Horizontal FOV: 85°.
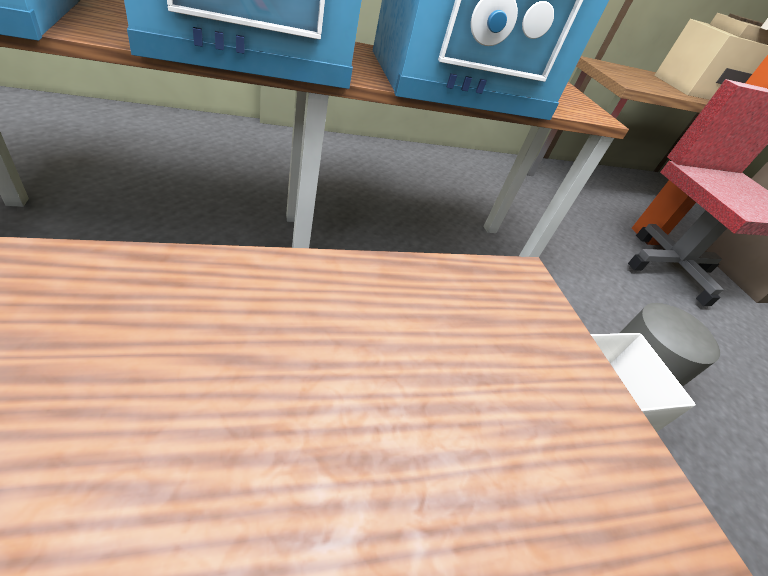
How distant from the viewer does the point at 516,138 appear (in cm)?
310.0

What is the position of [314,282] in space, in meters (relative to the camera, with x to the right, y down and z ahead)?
(-0.105, -0.008, 0.632)

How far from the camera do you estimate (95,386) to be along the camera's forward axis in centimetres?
44.9

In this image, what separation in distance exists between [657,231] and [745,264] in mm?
564

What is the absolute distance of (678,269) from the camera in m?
2.521

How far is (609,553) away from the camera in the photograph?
0.446 m

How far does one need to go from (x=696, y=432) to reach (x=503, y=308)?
4.958 ft

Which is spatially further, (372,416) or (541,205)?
(541,205)

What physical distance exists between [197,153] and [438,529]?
91.11 inches

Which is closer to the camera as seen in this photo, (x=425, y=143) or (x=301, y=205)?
(x=301, y=205)

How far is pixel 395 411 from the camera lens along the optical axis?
20.01 inches

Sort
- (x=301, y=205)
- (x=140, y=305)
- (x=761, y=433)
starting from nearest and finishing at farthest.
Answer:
(x=140, y=305)
(x=301, y=205)
(x=761, y=433)

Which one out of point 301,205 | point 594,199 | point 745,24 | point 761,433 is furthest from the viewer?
point 594,199

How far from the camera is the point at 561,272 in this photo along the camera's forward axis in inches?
87.43

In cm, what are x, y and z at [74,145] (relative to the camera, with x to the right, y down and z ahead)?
(-151.8, -69.9, 205.2)

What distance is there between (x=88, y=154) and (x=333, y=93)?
150.2 cm

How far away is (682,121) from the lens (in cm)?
329.7

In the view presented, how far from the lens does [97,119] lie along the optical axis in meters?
2.258

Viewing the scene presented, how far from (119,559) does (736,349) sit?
2636mm

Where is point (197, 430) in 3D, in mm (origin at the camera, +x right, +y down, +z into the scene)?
(-196, 150, 440)

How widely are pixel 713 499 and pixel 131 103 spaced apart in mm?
3349

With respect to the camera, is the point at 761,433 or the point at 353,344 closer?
the point at 353,344

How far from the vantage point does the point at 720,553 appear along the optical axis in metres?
0.474
